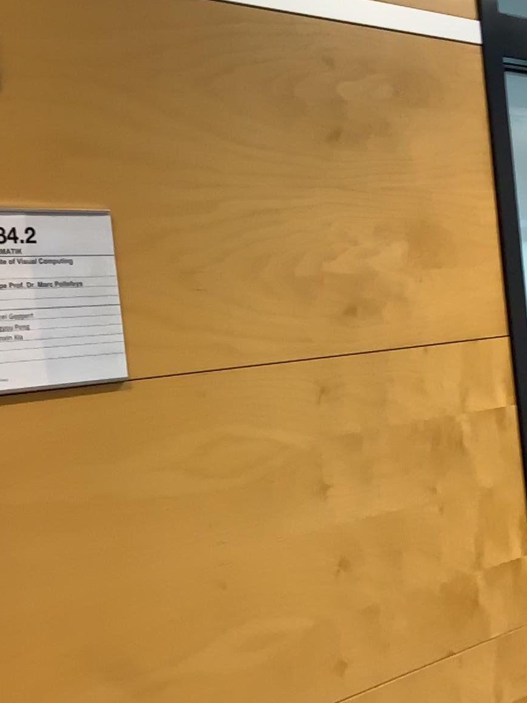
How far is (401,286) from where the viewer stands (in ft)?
5.05

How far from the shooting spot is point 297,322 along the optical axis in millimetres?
1398

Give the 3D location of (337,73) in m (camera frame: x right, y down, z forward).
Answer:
(0.11, -0.42, 1.49)

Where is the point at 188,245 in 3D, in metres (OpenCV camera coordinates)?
(-0.10, -0.14, 1.28)

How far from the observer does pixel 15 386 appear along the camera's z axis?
111 centimetres

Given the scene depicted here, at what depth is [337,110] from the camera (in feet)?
4.86

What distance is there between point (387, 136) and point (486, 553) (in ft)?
2.34

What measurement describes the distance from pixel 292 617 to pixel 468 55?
1.01 metres

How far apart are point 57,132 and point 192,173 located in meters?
0.20

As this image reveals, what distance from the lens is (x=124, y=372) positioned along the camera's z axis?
47.4 inches

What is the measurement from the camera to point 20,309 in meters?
1.12

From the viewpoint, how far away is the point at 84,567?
1.15 metres

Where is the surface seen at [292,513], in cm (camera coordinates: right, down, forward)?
(4, 23, 137)

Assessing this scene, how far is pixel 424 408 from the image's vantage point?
5.11ft

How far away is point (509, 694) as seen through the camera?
165cm

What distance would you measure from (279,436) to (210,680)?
344mm
